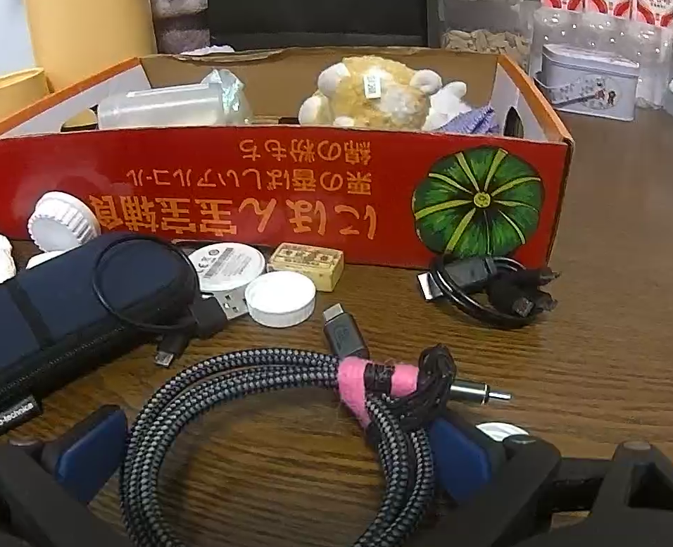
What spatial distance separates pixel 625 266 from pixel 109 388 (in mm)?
261

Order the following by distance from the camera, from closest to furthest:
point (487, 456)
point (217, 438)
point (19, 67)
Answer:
point (487, 456) → point (217, 438) → point (19, 67)

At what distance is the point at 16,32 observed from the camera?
29.44 inches

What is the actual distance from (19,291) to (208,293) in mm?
83

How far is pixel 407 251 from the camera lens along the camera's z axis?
246 mm

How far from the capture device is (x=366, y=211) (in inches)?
9.34

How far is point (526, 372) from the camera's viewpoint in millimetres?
195

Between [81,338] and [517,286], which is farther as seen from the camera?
[517,286]

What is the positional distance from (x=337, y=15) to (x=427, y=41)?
0.104 metres

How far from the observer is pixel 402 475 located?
4.99 inches

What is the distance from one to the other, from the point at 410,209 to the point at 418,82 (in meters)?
0.075

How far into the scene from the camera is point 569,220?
301 millimetres

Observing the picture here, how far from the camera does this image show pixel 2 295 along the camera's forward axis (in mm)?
188

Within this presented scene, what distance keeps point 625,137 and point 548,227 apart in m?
0.309

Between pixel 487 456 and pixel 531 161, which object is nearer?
pixel 487 456

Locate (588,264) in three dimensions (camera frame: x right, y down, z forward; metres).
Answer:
(0.136, -0.005, 0.259)

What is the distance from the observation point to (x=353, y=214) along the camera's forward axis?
0.240 meters

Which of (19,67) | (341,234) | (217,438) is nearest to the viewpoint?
(217,438)

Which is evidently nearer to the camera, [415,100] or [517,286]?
[517,286]

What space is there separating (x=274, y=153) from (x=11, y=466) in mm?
181

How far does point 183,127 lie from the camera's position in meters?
0.227

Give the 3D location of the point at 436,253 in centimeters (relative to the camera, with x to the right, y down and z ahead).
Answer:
(4.7, -1.0, 24.4)

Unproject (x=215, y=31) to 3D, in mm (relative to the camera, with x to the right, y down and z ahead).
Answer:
(-141, -297, 582)
